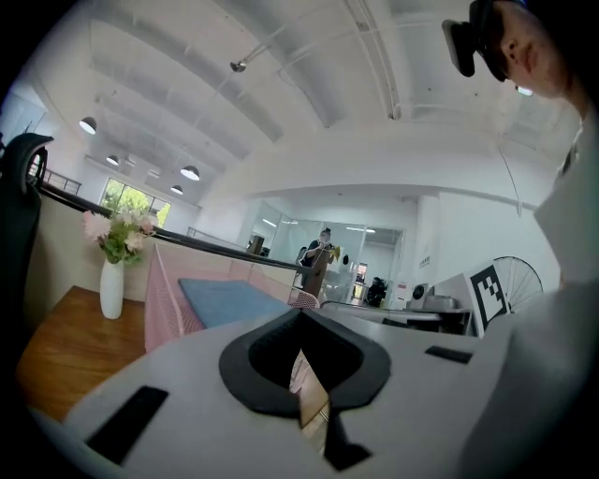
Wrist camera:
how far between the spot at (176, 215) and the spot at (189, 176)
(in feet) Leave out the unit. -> 10.1
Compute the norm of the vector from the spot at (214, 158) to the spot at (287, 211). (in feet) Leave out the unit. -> 9.9
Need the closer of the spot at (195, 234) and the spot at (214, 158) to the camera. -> spot at (214, 158)
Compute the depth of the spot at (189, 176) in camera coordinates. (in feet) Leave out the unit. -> 9.4
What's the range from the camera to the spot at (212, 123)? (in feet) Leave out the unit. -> 8.4
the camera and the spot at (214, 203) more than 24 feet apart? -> no
